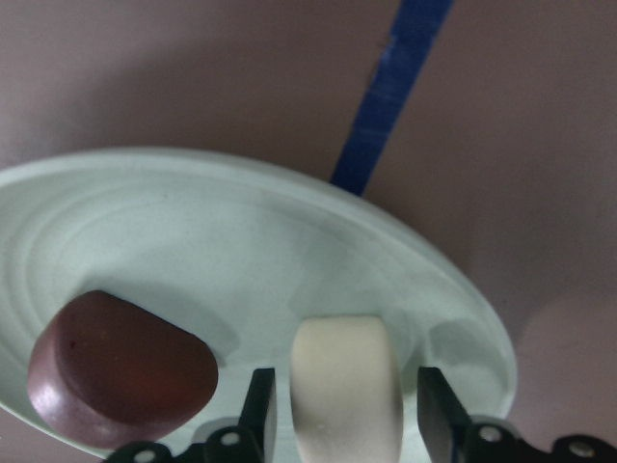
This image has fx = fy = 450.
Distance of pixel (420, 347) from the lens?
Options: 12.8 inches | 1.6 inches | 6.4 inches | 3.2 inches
6.4 inches
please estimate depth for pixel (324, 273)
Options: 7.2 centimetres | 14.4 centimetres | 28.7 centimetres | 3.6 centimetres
14.4 centimetres
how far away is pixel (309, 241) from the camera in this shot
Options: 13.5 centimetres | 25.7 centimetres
13.5 centimetres
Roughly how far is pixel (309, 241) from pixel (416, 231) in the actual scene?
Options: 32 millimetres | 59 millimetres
32 millimetres
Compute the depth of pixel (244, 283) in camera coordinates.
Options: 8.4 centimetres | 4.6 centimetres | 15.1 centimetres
15.1 centimetres
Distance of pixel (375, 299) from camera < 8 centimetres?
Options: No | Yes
No
